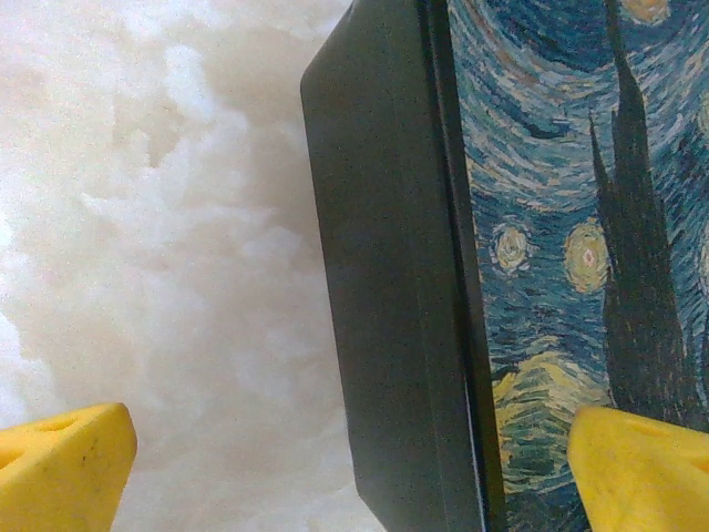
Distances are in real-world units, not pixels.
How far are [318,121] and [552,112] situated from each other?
0.08 metres

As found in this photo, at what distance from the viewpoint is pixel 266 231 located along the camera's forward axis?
0.15 metres

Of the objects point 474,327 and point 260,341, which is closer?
point 474,327

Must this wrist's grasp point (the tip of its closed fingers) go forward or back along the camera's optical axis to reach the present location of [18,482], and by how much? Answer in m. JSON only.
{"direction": "back", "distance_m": 0.030}

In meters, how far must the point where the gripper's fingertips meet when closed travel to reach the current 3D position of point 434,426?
0.02

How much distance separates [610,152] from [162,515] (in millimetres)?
168

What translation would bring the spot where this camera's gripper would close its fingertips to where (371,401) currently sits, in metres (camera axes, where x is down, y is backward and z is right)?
(0.007, -0.041, 0.007)

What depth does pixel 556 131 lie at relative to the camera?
3.46 inches

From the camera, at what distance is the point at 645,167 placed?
10.0cm

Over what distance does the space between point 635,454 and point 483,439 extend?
0.083 ft

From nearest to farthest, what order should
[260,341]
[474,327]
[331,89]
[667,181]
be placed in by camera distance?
1. [474,327]
2. [667,181]
3. [331,89]
4. [260,341]

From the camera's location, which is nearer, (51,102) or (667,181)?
(667,181)

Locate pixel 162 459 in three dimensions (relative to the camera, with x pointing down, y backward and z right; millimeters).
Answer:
(63, -143, -61)

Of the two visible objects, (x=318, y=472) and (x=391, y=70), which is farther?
(x=318, y=472)

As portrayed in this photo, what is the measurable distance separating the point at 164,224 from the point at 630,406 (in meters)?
0.14

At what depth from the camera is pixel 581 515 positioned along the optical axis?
0.10 m

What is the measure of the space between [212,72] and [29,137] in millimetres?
59

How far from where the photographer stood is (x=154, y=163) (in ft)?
0.46

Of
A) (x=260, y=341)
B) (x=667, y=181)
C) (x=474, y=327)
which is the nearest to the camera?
(x=474, y=327)

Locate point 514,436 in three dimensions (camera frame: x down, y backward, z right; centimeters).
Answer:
(3.3, -8.6, 3.3)

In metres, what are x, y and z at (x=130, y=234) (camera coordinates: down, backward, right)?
(-0.011, -0.138, -0.069)

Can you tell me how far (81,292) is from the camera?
0.13 metres

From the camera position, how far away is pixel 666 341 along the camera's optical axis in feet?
0.34

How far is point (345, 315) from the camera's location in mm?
147

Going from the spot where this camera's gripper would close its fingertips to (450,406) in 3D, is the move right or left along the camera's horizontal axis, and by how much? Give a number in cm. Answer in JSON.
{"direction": "right", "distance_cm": 2.0}

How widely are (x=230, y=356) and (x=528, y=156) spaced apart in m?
0.11

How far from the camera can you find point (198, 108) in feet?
0.47
